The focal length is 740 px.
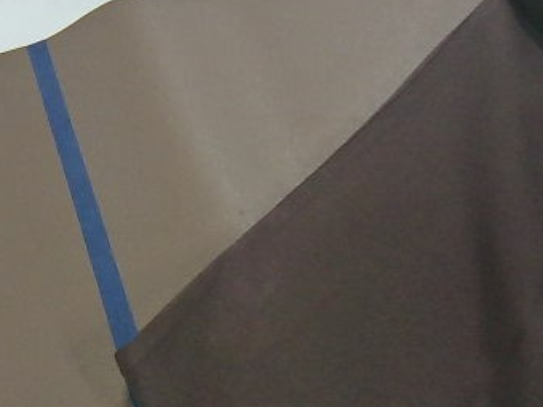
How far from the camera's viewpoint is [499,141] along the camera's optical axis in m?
0.335

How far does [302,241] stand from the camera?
0.312 metres

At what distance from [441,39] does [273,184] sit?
0.116 meters

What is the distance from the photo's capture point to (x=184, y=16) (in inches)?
14.92

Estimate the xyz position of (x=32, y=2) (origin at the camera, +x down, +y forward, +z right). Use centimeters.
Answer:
(-14.5, 53.5, -17.2)

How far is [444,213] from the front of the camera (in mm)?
317

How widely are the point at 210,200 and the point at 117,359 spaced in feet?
0.264

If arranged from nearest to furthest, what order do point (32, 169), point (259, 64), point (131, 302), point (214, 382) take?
point (214, 382) < point (131, 302) < point (32, 169) < point (259, 64)

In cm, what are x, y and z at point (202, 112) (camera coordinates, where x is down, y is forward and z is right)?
(-4.3, 34.8, -3.3)

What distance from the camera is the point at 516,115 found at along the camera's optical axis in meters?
0.342

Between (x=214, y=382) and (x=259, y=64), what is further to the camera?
(x=259, y=64)

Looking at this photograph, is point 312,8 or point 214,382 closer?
point 214,382

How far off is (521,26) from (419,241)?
5.22 inches

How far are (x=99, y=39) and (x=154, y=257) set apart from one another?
128 millimetres

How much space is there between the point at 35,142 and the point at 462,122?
196mm

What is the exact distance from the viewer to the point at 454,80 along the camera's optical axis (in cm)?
35.3

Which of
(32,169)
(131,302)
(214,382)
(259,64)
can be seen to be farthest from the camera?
(259,64)

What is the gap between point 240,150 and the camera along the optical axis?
0.337 metres

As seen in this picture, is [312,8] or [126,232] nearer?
[126,232]

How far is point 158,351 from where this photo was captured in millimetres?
285

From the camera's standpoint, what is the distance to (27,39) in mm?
517

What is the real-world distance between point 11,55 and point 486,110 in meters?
0.232

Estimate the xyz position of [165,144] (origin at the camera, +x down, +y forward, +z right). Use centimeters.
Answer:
(-2.7, 34.0, -4.9)
